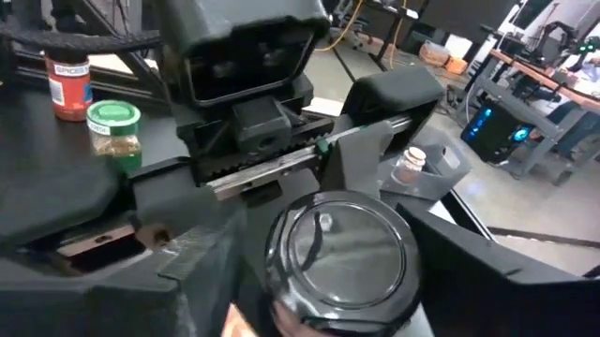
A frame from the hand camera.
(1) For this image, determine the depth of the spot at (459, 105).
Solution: Roughly 3.63 m.
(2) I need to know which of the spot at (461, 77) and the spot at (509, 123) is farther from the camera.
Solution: The spot at (461, 77).
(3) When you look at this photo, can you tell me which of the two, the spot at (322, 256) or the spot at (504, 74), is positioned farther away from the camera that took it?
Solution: The spot at (504, 74).
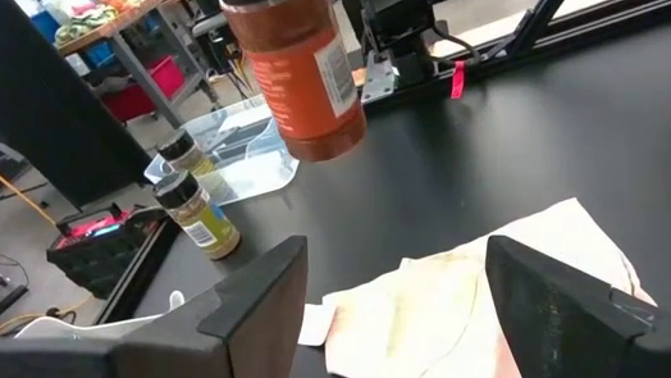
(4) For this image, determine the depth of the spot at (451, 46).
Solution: Roughly 0.62 m.
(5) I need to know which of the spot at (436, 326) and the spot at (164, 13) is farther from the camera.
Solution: The spot at (164, 13).
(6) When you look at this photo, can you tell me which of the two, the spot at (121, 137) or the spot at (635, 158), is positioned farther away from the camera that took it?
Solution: The spot at (121, 137).
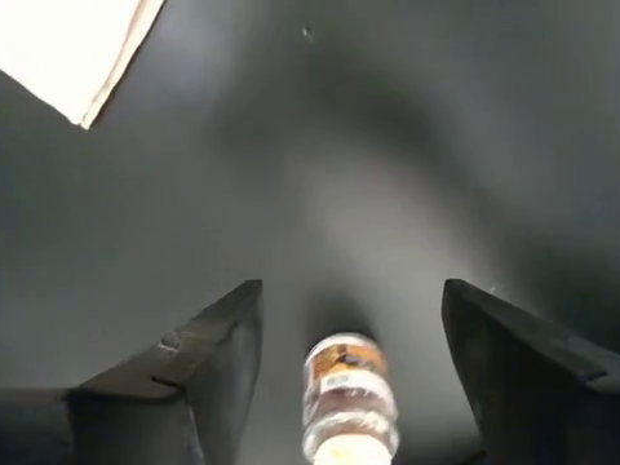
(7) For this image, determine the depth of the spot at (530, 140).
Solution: Roughly 0.17 m.
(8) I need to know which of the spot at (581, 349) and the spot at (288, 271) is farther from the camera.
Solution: The spot at (288, 271).
